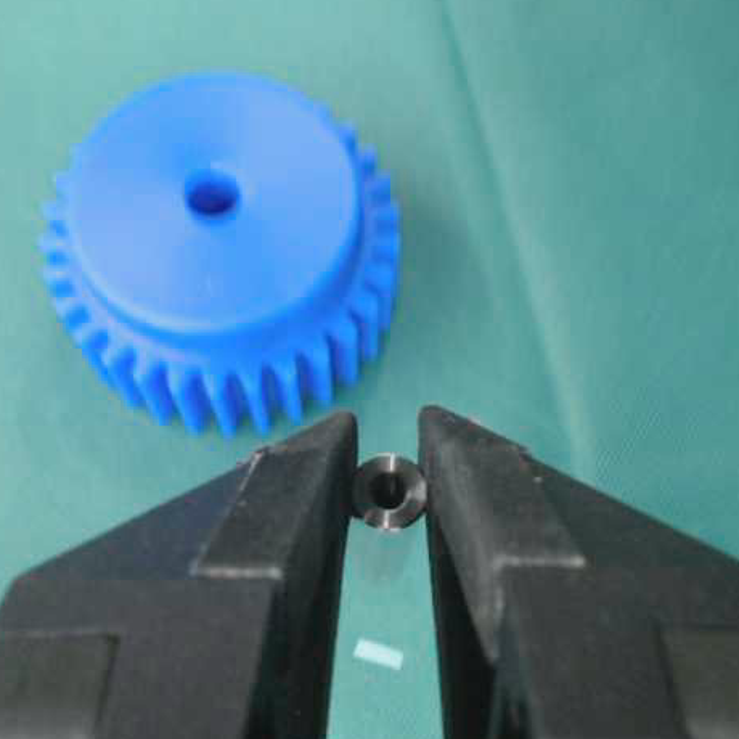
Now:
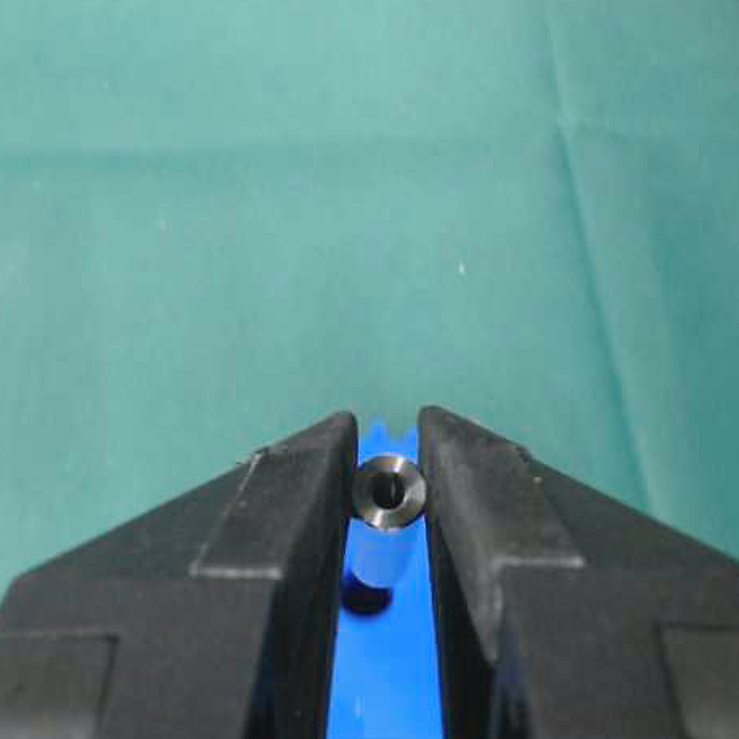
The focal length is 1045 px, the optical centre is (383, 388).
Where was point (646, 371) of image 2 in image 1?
[489, 37]
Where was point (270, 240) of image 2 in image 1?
out of view
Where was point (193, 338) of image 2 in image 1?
[65, 37]
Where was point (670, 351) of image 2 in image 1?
[511, 18]
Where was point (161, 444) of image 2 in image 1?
[40, 128]
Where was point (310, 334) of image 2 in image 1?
[175, 27]
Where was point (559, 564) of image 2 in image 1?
on the gripper
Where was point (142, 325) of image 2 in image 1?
[16, 30]
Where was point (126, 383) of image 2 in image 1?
[4, 79]
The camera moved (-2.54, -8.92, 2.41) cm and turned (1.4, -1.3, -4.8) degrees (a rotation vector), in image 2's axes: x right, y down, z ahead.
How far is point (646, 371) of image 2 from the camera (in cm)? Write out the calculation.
Same point in image 1: (489, 37)
Lens distortion: small
Without the rotation = (489, 37) rotated by (-1.4, 1.3, 4.8) degrees = (540, 75)
Disparity in y = 75 - 371 = -296 px
Pixels from centre = 75 - 388 = -313 px
Depth = (focal length · move down - pixels from centre · move ahead) / disparity = (1045 · (-8.92) - (-313) · 2.41) / (-296) = (-9321.4 - (-754.33)) / (-296) = -8567.07 / (-296) = 28.9 cm
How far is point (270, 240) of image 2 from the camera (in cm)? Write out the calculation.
Same point in image 1: out of view, so can't triangulate
Depth by eye ≈ 29.9 cm
